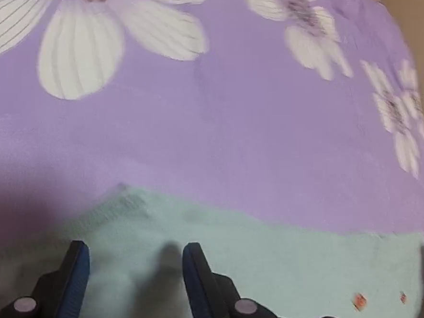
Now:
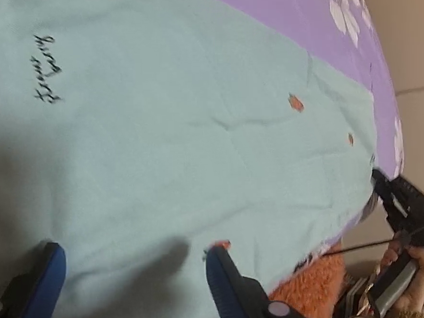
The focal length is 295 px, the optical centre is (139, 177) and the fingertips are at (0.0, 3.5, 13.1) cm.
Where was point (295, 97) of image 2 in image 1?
[359, 295]
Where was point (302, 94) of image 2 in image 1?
[367, 287]
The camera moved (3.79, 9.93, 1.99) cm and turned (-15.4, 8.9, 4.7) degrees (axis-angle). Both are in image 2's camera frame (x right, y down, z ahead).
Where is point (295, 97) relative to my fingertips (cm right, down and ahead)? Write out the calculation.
Match in image 1: (359, 295)
Lens distortion: too large to triangulate
Depth ≈ 22.0 cm
Right of the camera ≈ 13.3 cm
Down from the camera ≈ -6.8 cm
From the fingertips = (right, down, depth) − fingertips = (13.3, -6.8, 22.0) − (0.0, 3.5, 13.1) = (13.3, -10.3, 8.9) cm
If I closed now, would that point be between the fingertips? no
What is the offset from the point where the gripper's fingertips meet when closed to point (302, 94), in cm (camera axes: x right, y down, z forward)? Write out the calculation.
Match in image 1: (367, 287)
Lens distortion: too large to triangulate
Depth ≈ 22.9 cm
Right of the camera ≈ 14.8 cm
Down from the camera ≈ -7.4 cm
From the fingertips = (right, down, depth) − fingertips = (14.8, -7.4, 22.9) − (0.0, 3.5, 13.1) = (14.8, -10.9, 9.8) cm
If I closed now, would that point be between the fingertips? no
